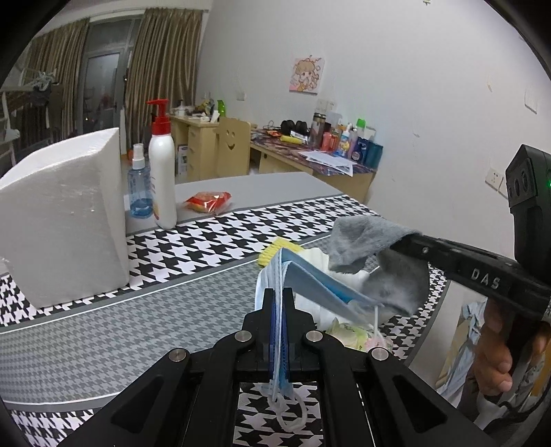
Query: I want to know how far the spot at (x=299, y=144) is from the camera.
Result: Roughly 1137 millimeters.
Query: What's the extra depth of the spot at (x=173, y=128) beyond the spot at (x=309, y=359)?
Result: Depth difference is 2108 millimeters.
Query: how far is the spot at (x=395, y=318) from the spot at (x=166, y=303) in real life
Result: ~285 millimeters
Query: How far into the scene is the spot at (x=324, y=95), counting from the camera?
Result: Close to 1177 millimeters.
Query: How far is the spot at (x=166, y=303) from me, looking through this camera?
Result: 204 millimeters or so.
